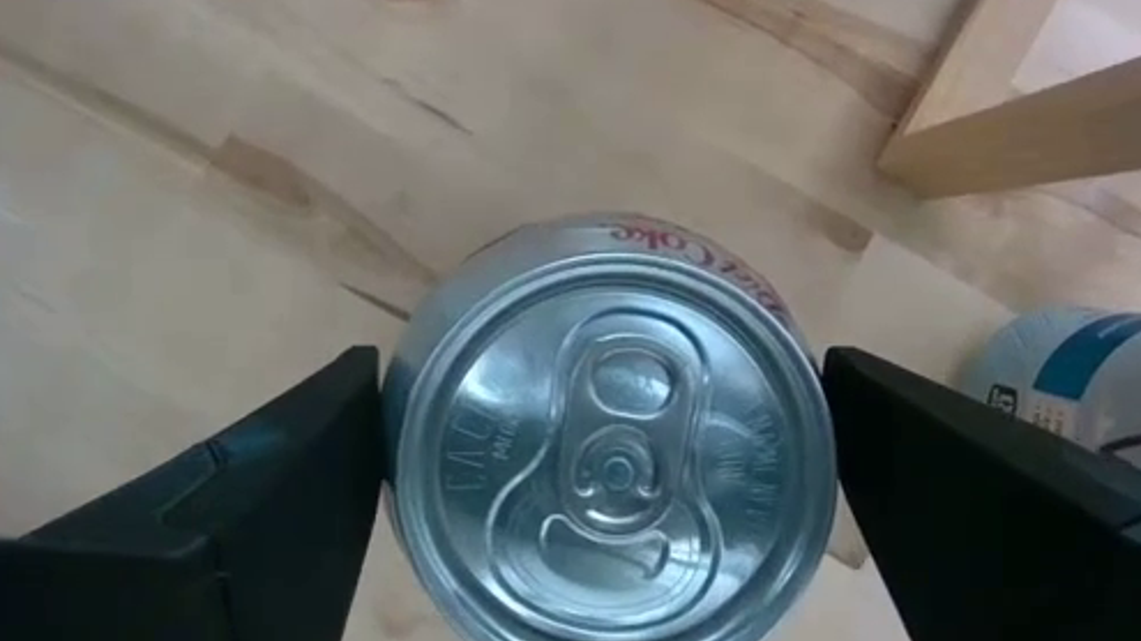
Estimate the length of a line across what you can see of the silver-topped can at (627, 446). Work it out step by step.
Actual span ~ 5.6 cm
Endpoints: (393, 463), (830, 433)
Span in pixels = sqrt((830 - 393)**2 + (463 - 433)**2) = 438 px
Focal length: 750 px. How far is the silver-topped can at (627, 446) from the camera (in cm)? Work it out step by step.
Distance = focal length * actual span / span in pixels = 750 * 5.6 / 438 = 9.6 cm
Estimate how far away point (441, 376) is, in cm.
9.4
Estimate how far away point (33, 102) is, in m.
0.197
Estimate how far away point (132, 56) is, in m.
0.198
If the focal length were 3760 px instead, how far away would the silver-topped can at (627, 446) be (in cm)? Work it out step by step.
Distance = focal length * actual span / span in pixels = 3760 * 5.6 / 438 = 48.1 cm
